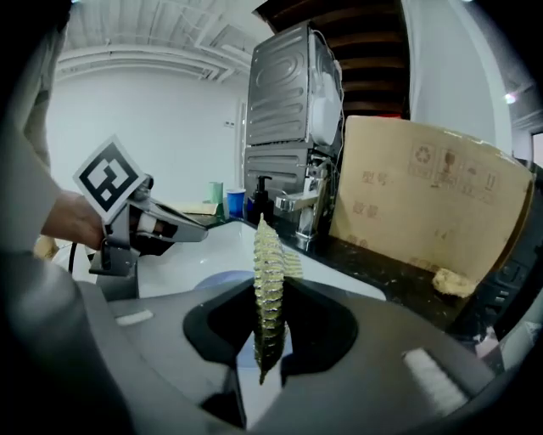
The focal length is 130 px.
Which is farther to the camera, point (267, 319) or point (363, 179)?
point (363, 179)

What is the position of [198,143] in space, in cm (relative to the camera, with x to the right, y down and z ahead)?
(-124.3, -112.3, 172.4)

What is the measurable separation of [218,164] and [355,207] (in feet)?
7.763

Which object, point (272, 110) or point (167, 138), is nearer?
point (272, 110)

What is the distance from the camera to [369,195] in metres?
0.248

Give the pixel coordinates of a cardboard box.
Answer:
(428, 200)

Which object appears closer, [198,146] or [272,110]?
[272,110]

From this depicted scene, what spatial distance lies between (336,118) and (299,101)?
0.948 ft

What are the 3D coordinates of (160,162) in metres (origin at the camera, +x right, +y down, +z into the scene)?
(-1.644, -0.722, 1.400)

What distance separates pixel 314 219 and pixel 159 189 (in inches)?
86.40

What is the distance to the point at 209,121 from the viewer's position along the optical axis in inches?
67.66

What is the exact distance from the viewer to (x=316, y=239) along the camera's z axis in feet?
1.051

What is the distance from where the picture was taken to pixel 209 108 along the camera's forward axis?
1625 millimetres

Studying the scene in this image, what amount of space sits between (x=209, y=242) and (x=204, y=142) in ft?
7.050

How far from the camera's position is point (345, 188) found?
0.282 meters

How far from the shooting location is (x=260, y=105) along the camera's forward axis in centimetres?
66.0

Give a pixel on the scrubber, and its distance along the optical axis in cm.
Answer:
(266,251), 9.6 cm

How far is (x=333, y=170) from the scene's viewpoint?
2.651 ft

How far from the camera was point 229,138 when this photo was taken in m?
2.100
